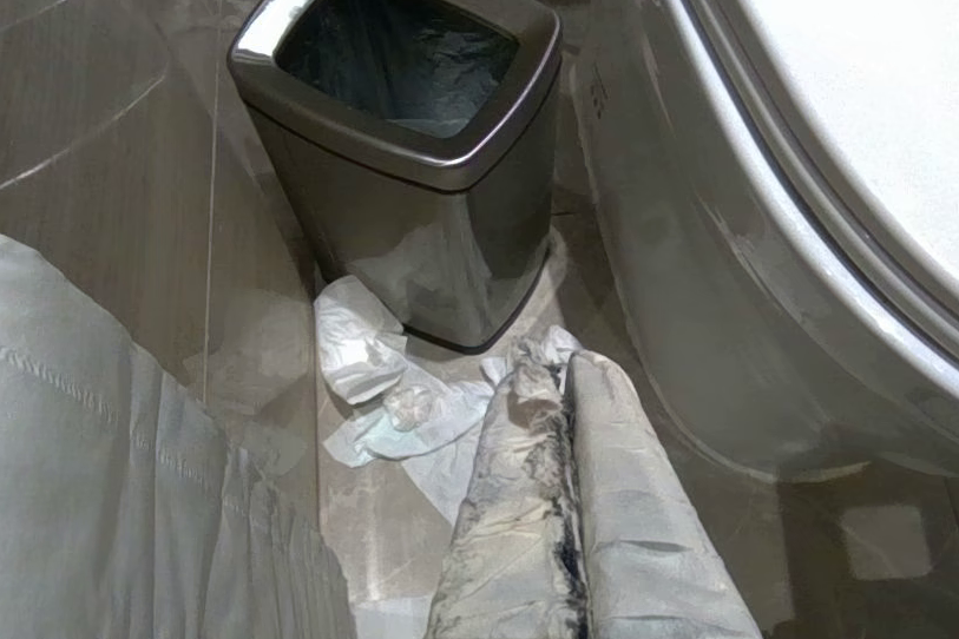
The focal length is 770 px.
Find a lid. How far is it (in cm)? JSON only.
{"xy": [401, 73], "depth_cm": 64.6}
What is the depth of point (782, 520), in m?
0.73
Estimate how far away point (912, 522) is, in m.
0.72
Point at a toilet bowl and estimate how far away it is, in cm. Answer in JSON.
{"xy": [915, 173], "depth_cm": 32.6}
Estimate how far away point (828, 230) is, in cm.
35.0
